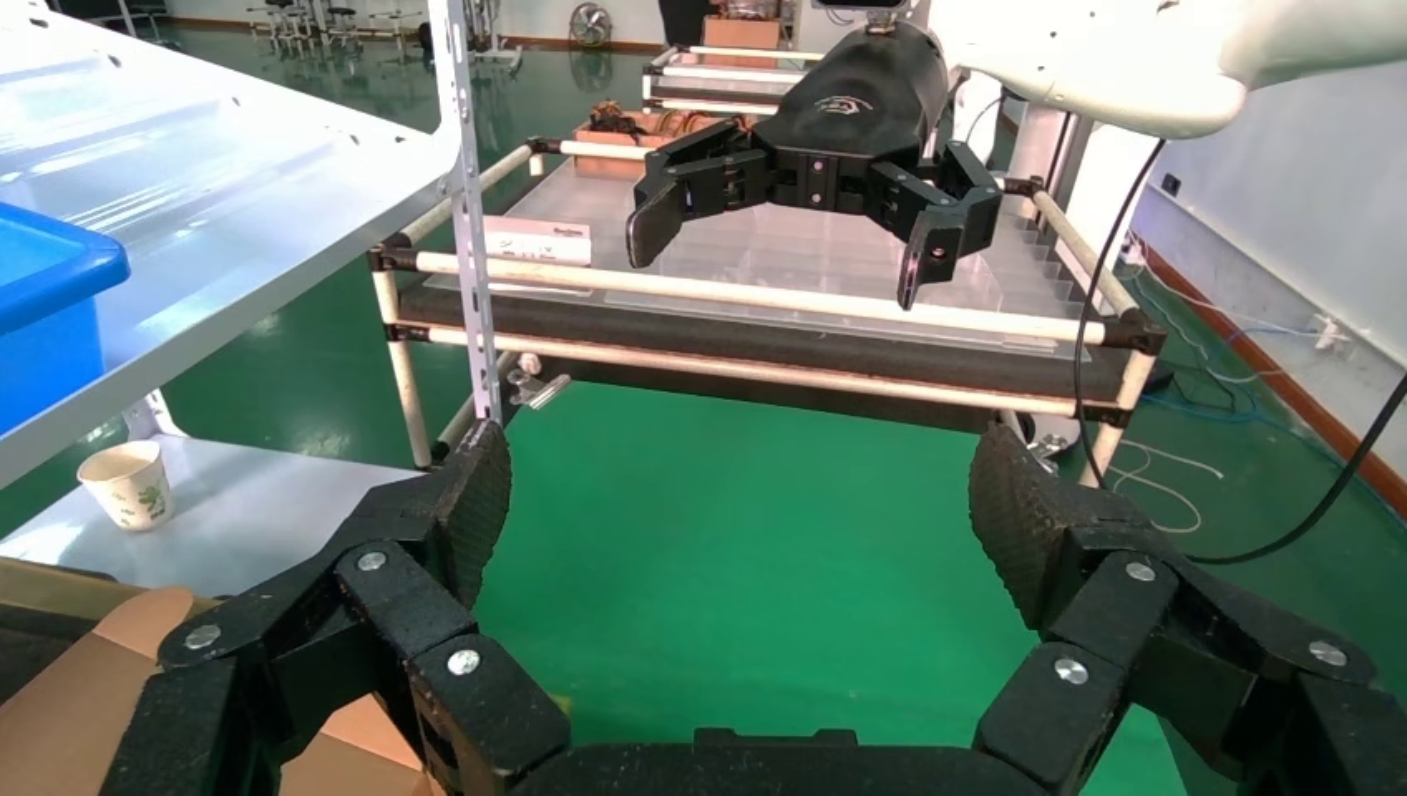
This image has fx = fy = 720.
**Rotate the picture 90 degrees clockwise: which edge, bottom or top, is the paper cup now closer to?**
top

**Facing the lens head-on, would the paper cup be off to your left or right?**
right

